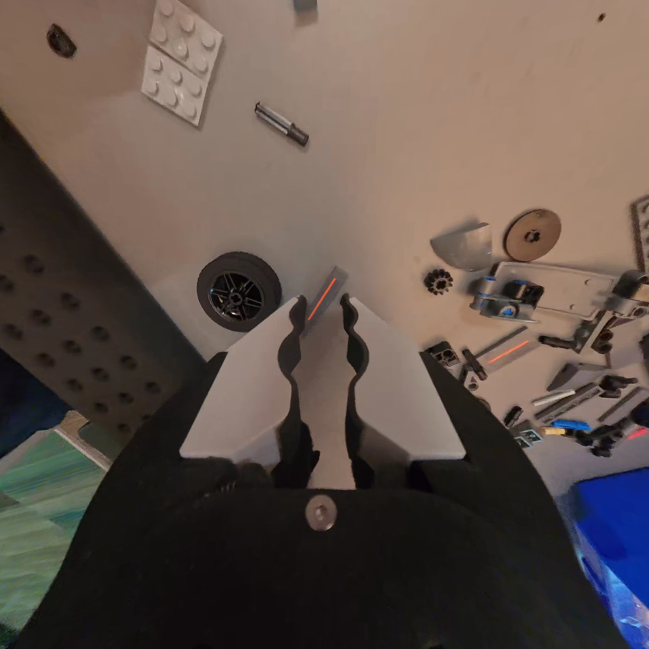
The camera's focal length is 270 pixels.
Query: What distance is point 413,6 from the camera at?
A: 9.8 cm
B: 5.4 cm
Result: A
Query: Along the viewing direction, how far away is point 559,367?
A: 16.7 cm
B: 8.2 cm
C: 34.1 cm
Result: A
Query: how much farther is point 233,341 compared to point 232,182
A: 8.8 cm
B: 4.4 cm
C: 2.2 cm
Result: B
Query: Is the dark grey tile located at 325,298 or is point 421,443 the farther one from the camera?
A: point 421,443
B: the dark grey tile located at 325,298
Result: B
Query: Straight-line distance, point 233,341 to point 232,182?
A: 9.1 cm
B: 15.7 cm
C: 46.7 cm
D: 27.1 cm
Result: A
Query: Tell me how far into the scene point 400,292 sits, measured from the camera.
A: 8.7 cm
B: 5.0 cm
C: 2.9 cm
D: 15.1 cm
Result: D
Query: distance point 413,6 and the dark grey tile located at 325,298
A: 11.9 cm
B: 3.3 cm
C: 6.2 cm
Result: A
